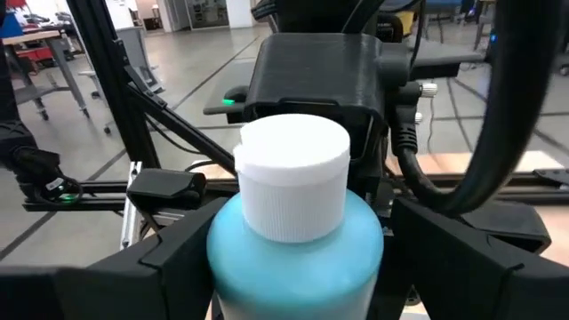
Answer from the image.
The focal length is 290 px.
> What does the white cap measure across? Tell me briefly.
About 2.5 cm.
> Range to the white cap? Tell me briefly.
6.0 cm.
